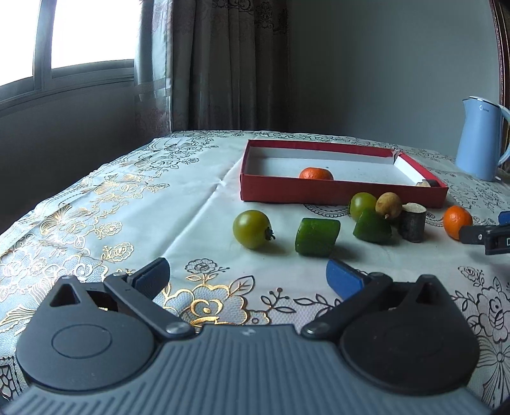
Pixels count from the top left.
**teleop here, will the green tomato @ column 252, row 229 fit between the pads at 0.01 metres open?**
Nope

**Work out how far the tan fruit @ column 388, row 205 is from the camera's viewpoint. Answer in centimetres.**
Approx. 20.9 centimetres

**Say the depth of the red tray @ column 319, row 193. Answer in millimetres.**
Approx. 273 millimetres

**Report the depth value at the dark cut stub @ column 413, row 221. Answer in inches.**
Approx. 8.0 inches

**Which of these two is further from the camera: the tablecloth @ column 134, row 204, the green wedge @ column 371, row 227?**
The tablecloth

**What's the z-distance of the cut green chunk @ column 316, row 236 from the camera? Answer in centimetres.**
Approx. 18.9 centimetres

